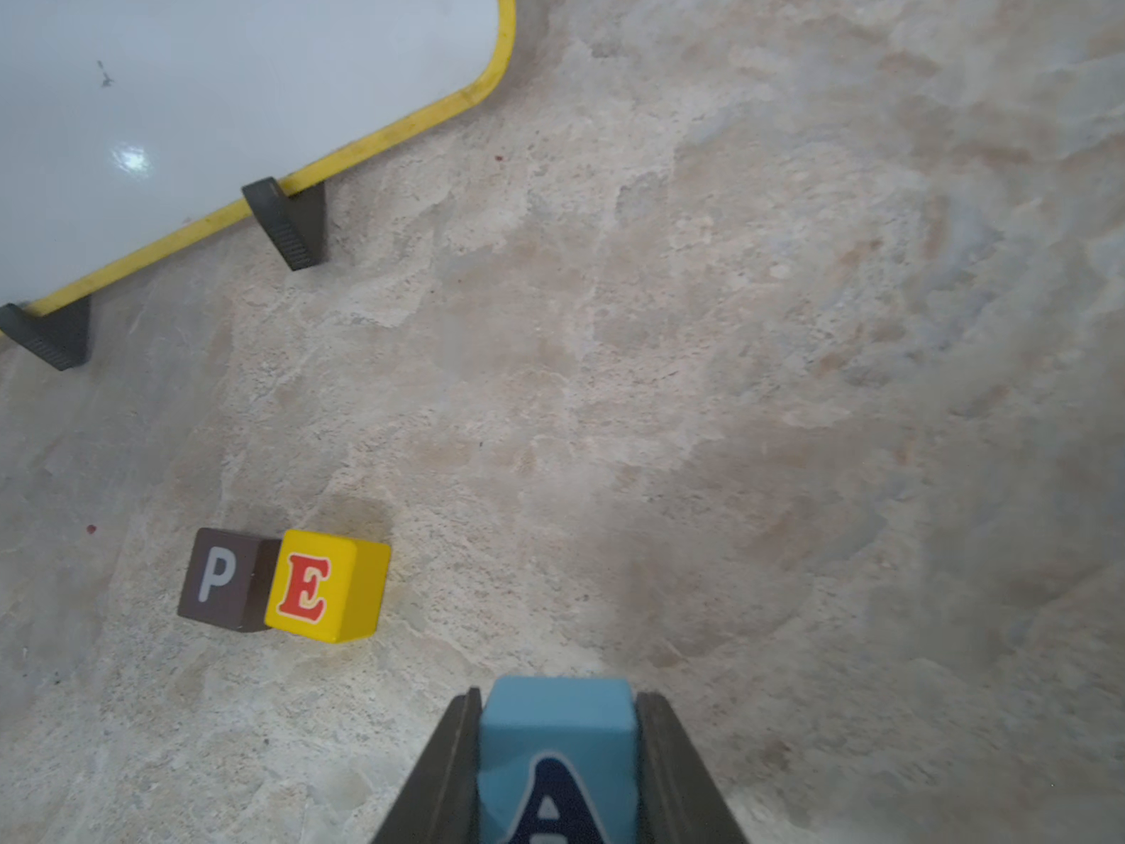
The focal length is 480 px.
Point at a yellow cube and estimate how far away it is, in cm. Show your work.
Location: (331, 570)
Endpoints: (274, 577), (382, 598)
Span in the image = sqrt((382 - 274)^2 + (598 - 577)^2) = 110 px
Actual span ≈ 3.5 cm
Depth = focal length * actual span / span in the image = 480 * 3.5 / 110 = 15.3 cm
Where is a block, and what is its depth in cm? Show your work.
Location: (558, 792)
Endpoints: (479, 760), (637, 760)
Span in the image = 637 - 479 = 158 px
Actual span ≈ 2.4 cm
Depth = focal length * actual span / span in the image = 480 * 2.4 / 158 = 7.3 cm
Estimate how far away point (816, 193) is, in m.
0.156
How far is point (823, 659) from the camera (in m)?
0.129
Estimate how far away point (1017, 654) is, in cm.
11.8
